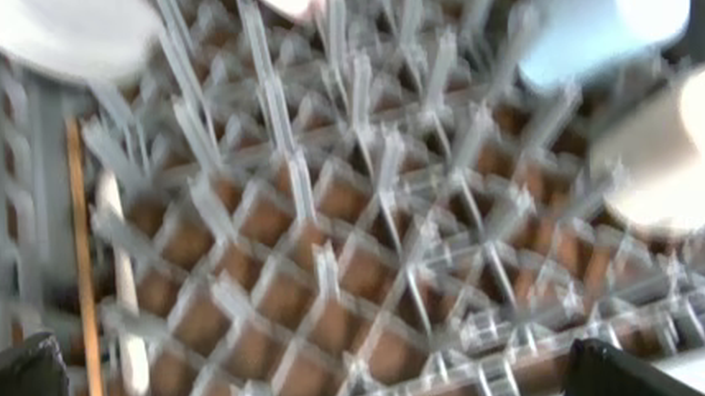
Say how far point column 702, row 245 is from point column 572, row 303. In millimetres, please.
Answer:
95 mm
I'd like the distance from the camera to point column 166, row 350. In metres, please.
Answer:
0.332 m
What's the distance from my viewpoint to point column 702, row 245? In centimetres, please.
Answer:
35.7 cm
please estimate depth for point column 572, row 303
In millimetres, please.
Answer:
345 mm
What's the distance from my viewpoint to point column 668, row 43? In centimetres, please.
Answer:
39.7 cm
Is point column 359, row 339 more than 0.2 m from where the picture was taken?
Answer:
yes
